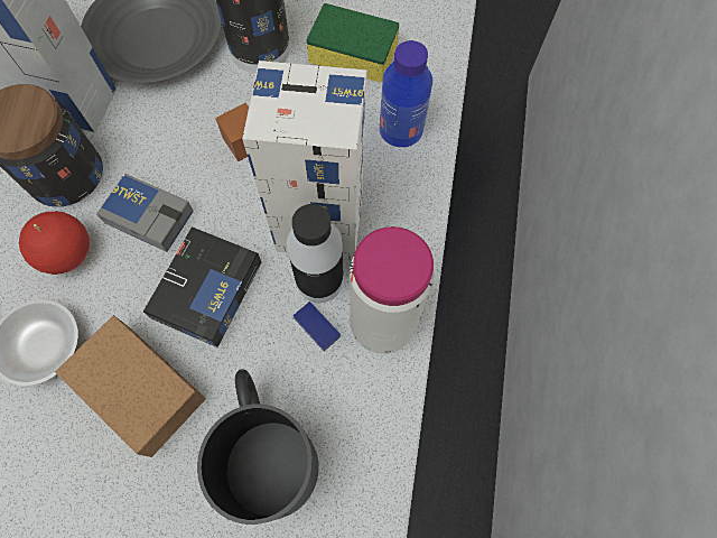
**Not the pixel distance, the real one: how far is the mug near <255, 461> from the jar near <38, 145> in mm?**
Around 334mm.

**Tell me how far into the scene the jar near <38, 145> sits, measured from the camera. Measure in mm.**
Around 503mm.

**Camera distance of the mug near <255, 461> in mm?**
Around 499mm.

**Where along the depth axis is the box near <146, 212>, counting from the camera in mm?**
Around 565mm.

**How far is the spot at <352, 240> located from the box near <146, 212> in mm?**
Around 207mm.

